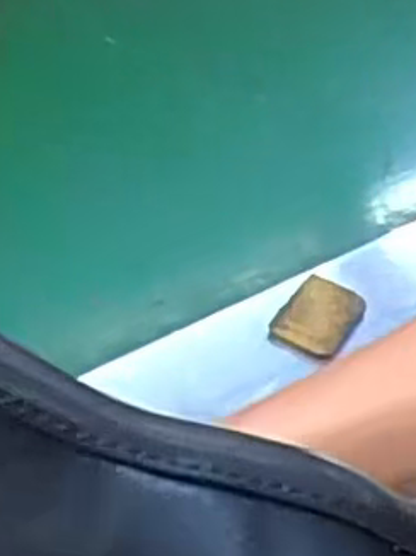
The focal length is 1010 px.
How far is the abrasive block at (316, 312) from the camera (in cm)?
76.1
